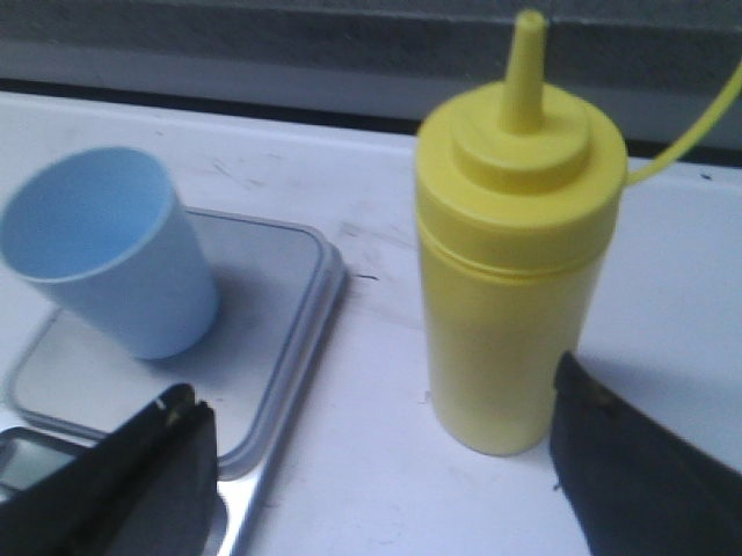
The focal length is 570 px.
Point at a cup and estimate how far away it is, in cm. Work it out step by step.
Location: (96, 232)
Opposite edges: (60, 161), (149, 358)
Apparent size = √((149 − 60)² + (358 − 161)²) = 216 px
Real size ≈ 9.7 cm
Depth = focal length × real size ÷ apparent size = 570 × 9.7 ÷ 216 = 25.6 cm
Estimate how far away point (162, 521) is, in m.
0.093
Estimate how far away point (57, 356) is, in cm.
29.4
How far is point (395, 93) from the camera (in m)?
0.398
